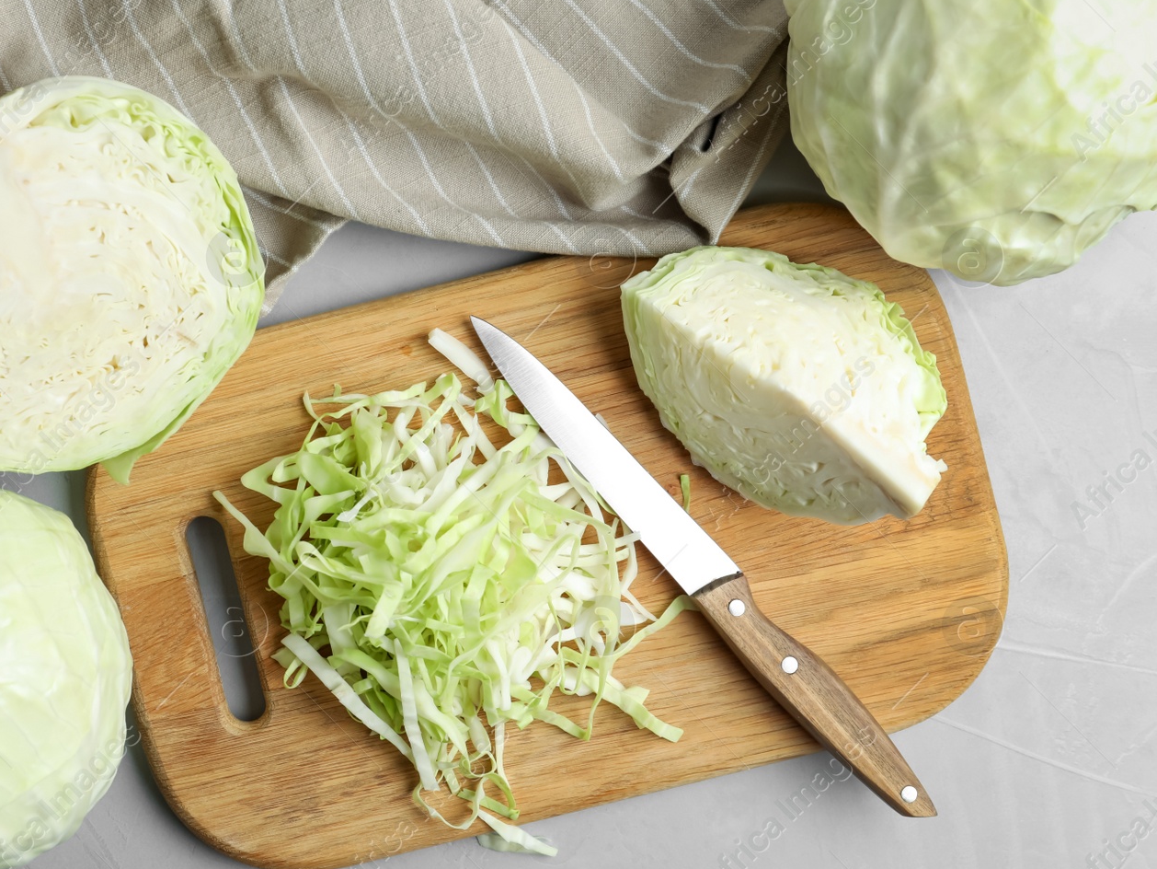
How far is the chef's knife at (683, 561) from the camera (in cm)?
92.2
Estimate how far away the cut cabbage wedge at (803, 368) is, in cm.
91.0
